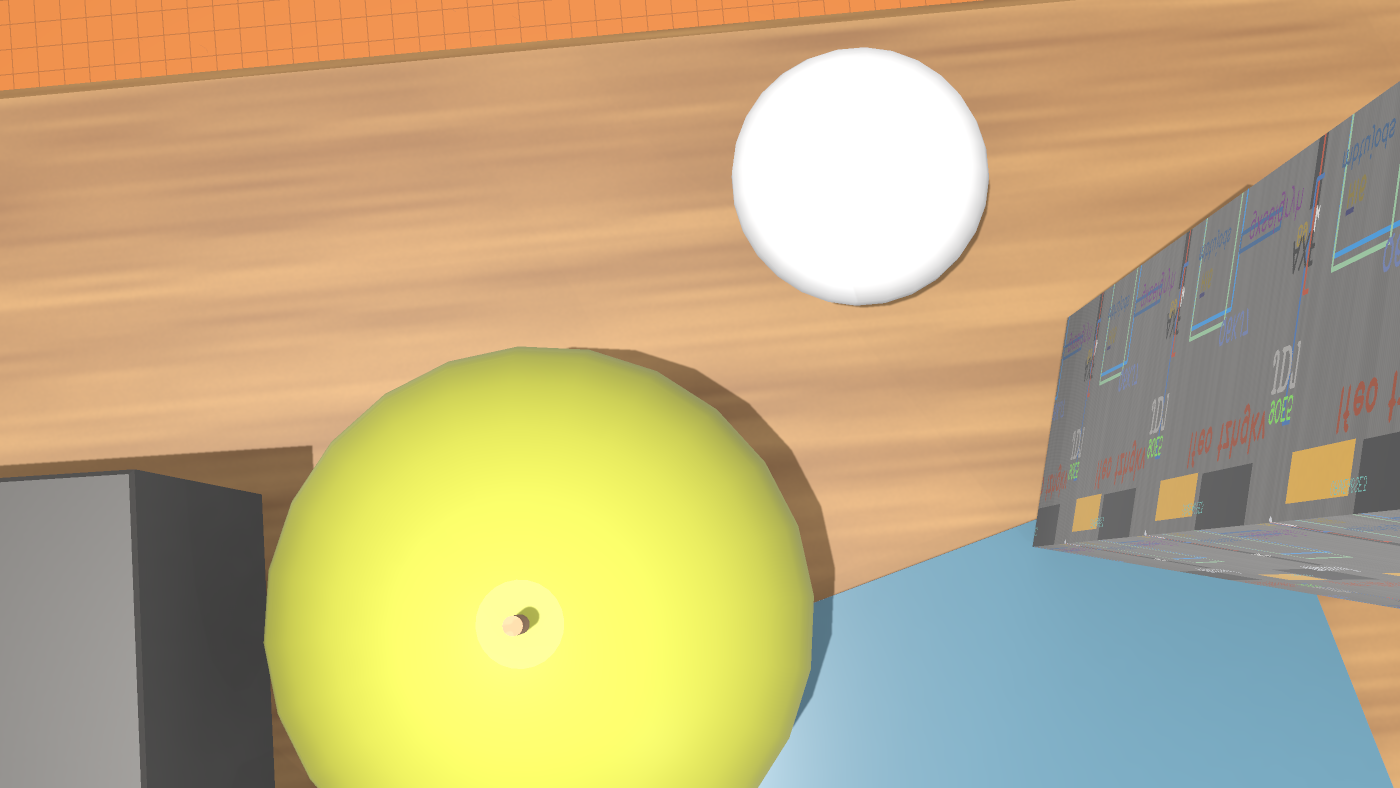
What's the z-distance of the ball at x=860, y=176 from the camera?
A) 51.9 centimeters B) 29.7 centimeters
B)
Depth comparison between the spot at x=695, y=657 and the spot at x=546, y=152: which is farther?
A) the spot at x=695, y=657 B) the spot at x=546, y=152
B)
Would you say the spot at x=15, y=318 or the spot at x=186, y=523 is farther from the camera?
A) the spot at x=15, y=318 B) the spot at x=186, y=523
A)
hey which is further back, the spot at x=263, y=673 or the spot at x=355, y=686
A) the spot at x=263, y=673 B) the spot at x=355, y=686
A)
